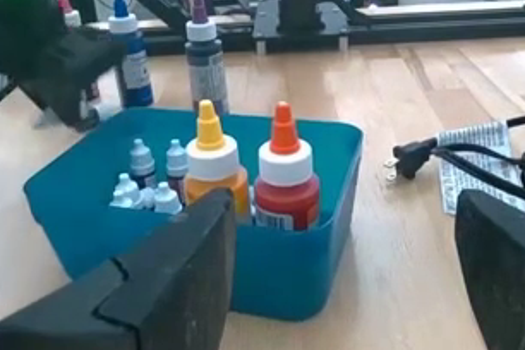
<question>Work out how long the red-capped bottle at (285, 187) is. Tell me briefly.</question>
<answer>I'd guess 2.4 inches.</answer>
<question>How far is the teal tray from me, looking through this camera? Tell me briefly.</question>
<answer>Around 10.9 inches.</answer>
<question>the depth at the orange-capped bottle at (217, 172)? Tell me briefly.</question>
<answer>About 11.1 inches.</answer>
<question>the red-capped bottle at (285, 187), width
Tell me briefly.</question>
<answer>About 1.0 inches across.</answer>
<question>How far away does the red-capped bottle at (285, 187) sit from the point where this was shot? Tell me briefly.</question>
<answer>I'd say 10.7 inches.</answer>
